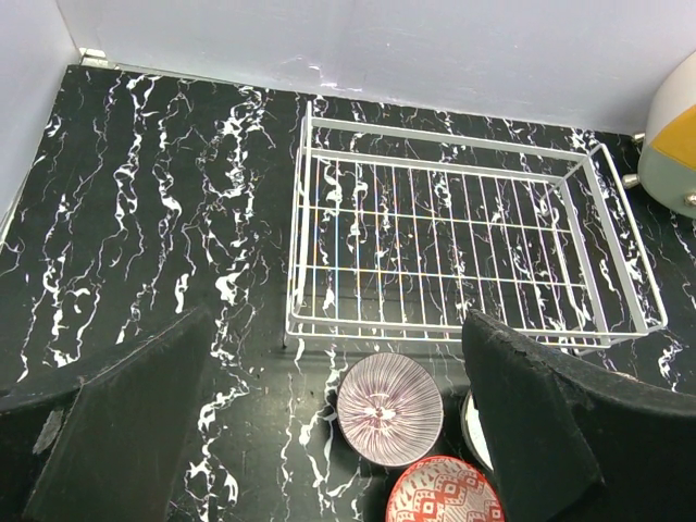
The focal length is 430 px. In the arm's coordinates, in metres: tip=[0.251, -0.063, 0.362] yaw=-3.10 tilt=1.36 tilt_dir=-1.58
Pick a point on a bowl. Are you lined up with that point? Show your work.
Bowl: at (389, 401)
Where the gripper would land, going straight down: (271, 430)
Offset right in the picture ≈ 0.128 m
Offset up in the picture ≈ 0.032 m
Picture right, in the arm's axes = (cos(yaw), sin(yaw)) = (cos(-3.10), sin(-3.10)) = (-0.999, -0.042)
Picture up, in the arm's axes = (-sin(yaw), cos(yaw)) = (0.042, -0.999)
Move = offset right · picture right + offset up · picture up = 0.128 · (-0.999, -0.042) + 0.032 · (0.042, -0.999) = (-0.127, -0.037) m
Goal = tip + move = (0.251, -0.063) + (-0.127, -0.037) = (0.124, -0.100) m
Distance to move = √((-0.127)² + (-0.037)²) = 0.132 m
Lined up (within 0.02 m)? 0.132 ≥ 0.02, so no
